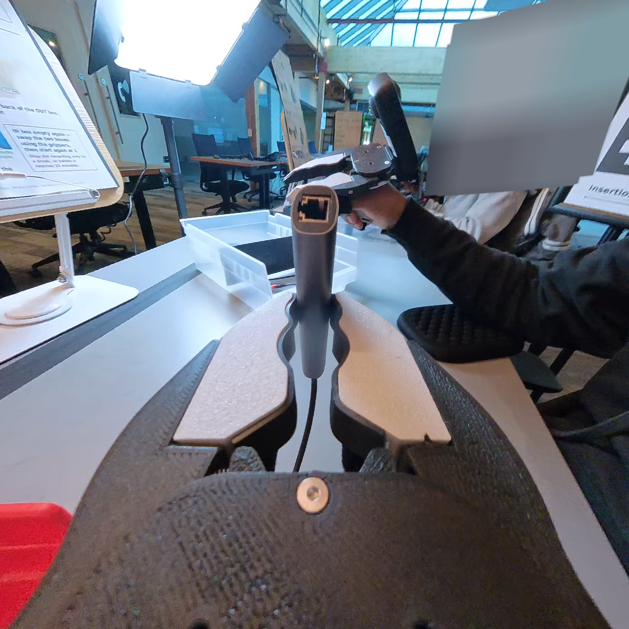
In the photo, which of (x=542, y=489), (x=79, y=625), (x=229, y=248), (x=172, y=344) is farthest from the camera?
(x=229, y=248)

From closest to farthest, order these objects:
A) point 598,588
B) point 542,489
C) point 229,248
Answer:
point 598,588, point 542,489, point 229,248

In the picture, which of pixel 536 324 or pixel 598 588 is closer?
pixel 598 588

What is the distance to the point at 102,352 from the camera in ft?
1.110

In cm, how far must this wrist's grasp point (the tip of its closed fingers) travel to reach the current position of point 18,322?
46.1

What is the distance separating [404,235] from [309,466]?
0.342m

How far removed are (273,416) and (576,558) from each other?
28.3 cm

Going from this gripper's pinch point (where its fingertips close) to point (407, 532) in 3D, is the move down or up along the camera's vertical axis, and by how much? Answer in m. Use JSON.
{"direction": "down", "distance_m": 0.046}

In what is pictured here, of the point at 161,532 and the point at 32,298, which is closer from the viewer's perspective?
the point at 161,532

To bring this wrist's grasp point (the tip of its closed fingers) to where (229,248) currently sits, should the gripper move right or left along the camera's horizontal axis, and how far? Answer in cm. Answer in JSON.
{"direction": "left", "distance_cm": 13.1}

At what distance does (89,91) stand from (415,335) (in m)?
5.987

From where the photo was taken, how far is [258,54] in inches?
23.01

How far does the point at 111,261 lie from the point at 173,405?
2.733 metres

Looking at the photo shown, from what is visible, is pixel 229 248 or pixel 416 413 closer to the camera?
pixel 416 413

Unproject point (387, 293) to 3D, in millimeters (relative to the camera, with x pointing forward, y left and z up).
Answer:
(541, -149, 44)

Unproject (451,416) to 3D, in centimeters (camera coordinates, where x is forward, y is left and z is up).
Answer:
(6.9, -3.6, -2.7)

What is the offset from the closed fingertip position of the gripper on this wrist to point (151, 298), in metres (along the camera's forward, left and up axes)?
(0.314, 0.282, 0.019)

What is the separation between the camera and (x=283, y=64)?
1055 mm

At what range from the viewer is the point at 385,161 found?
347mm

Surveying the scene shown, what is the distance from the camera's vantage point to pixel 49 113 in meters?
0.357

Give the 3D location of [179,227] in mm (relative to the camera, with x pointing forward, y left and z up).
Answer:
(3240, 1663, 1068)

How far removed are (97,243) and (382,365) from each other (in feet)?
8.597

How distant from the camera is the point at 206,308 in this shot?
0.444 metres

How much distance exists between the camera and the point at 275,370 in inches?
3.24

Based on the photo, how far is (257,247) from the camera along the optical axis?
50.1 cm

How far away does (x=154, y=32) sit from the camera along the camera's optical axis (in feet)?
1.653

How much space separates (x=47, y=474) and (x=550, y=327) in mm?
585
